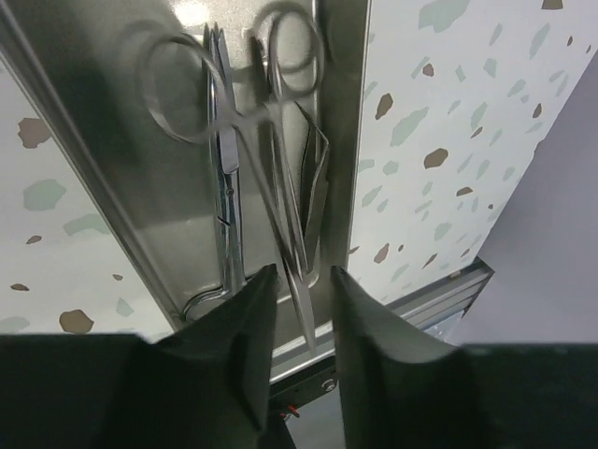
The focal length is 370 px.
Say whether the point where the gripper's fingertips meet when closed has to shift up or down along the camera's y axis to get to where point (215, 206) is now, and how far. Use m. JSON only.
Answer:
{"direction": "up", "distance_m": 0.028}

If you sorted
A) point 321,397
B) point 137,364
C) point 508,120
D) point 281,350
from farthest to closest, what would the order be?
point 321,397
point 281,350
point 508,120
point 137,364

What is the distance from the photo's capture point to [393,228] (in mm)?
249

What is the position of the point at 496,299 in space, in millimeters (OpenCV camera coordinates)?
(219, 80, 421)

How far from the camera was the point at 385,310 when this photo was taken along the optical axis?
3.85 inches

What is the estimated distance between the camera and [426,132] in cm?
19.6

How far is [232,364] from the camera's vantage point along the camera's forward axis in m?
0.06

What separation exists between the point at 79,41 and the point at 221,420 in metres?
0.10

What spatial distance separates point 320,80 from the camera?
13.8cm

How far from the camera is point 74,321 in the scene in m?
0.17

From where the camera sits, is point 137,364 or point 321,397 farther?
point 321,397

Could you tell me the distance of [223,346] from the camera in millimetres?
69

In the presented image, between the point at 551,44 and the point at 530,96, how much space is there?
0.103ft

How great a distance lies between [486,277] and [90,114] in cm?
41.7

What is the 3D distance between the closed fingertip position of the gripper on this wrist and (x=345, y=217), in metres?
0.04

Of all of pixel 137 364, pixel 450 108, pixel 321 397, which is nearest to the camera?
pixel 137 364

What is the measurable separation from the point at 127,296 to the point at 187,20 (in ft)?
0.41

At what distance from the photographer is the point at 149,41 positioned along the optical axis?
10.6cm

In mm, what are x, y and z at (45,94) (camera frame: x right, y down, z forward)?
(-74, -38, 103)

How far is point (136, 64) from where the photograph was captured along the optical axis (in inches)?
4.27

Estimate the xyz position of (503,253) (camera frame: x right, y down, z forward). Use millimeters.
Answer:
(208, 25, 387)

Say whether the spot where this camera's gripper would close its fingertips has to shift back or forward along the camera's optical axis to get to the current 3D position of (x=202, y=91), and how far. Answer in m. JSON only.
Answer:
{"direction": "back", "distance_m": 0.026}

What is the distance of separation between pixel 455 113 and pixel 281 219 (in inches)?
4.37

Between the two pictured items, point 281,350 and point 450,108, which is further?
point 281,350

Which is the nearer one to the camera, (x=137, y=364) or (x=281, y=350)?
(x=137, y=364)

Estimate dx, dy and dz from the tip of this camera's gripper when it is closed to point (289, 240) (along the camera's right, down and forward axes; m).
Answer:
(-0.007, -0.013, 0.031)

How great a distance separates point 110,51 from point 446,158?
0.603 feet
